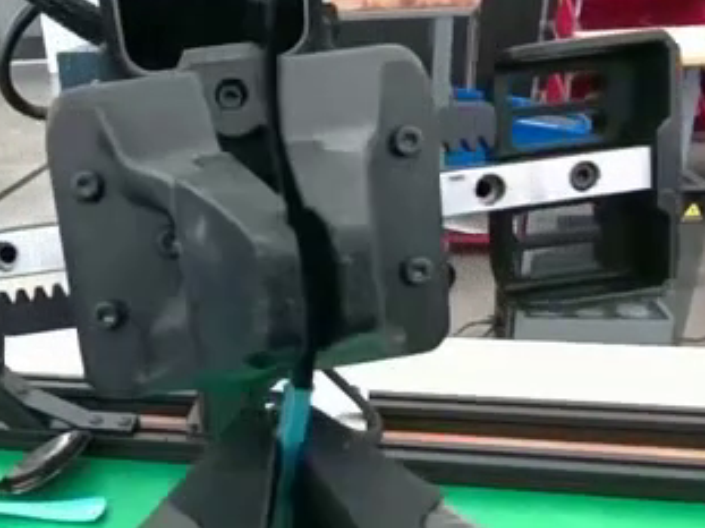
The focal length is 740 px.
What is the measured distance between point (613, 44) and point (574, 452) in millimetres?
320

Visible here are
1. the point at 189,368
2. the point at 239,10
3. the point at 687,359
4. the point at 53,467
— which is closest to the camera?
the point at 189,368

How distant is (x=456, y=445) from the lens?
0.458 metres

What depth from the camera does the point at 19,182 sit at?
124.72 inches

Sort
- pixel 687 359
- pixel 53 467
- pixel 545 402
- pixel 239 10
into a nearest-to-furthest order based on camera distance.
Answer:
1. pixel 239 10
2. pixel 53 467
3. pixel 545 402
4. pixel 687 359

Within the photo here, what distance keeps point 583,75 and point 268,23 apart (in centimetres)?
7.5

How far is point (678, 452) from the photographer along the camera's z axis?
0.468m

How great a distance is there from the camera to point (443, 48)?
2210 millimetres

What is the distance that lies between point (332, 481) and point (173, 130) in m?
0.077

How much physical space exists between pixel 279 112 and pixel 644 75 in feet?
0.290

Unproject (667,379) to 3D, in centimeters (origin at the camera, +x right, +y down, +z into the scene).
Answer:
(21.0, 8.0, 54.6)

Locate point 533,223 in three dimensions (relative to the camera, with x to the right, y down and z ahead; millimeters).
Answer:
(40, -9, 181)

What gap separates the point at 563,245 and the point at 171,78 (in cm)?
10.0

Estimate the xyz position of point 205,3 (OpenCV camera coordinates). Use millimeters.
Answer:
(-34, -59, 166)

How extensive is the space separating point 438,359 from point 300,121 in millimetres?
454

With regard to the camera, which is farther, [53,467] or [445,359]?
[445,359]

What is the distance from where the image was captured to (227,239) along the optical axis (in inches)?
4.07

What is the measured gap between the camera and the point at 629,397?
20.39 inches

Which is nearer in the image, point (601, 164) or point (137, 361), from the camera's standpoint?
point (137, 361)

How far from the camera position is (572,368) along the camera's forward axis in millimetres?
562

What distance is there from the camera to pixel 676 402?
51.5cm

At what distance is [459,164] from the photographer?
169 mm
